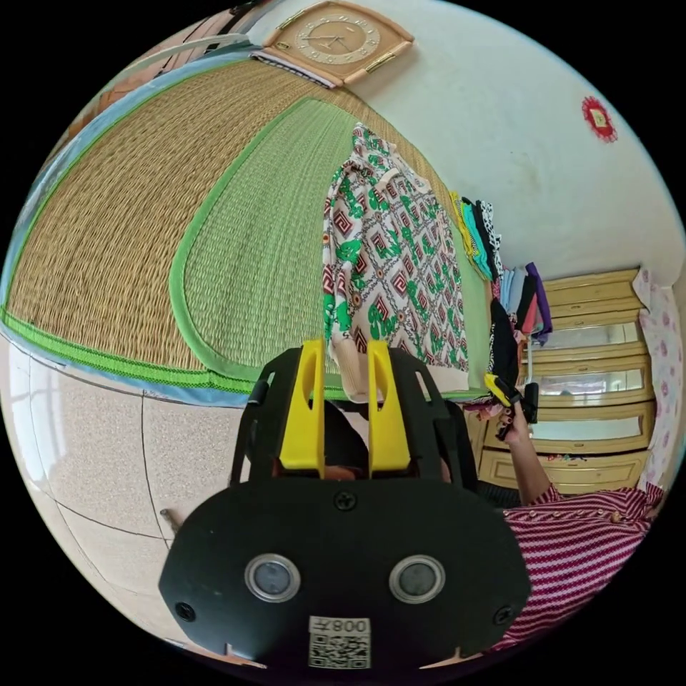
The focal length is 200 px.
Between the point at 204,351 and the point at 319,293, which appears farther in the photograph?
the point at 319,293

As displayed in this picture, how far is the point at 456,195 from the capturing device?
0.793 metres

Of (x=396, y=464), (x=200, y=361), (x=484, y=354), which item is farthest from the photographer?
(x=484, y=354)

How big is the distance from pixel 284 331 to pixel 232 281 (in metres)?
0.079

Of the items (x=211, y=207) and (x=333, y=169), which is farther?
(x=333, y=169)

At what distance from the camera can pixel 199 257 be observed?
0.534 feet

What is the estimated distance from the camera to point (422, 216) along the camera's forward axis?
51.5 centimetres

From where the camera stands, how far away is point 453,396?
0.501 m

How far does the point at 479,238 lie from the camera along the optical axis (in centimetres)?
74.2

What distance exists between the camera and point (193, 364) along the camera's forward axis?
0.510 ft

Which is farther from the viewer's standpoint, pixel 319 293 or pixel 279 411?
pixel 319 293

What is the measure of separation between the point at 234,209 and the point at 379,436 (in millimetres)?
278

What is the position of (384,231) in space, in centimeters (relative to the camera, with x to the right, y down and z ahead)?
(7.9, -24.0, 36.3)

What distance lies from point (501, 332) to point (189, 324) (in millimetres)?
1394

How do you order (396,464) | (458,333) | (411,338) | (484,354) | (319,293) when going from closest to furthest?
(396,464), (319,293), (411,338), (458,333), (484,354)

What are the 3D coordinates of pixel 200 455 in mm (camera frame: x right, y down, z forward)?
(-544, 397, 573)

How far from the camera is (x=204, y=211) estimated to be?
0.534ft

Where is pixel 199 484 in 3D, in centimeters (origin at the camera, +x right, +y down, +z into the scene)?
(-57.1, 53.0, 55.1)

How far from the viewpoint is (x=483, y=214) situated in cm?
73.4

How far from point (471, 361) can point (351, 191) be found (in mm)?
705

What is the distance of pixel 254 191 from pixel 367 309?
0.789 feet

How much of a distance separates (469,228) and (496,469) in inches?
75.49

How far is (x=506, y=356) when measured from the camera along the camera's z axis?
961 millimetres
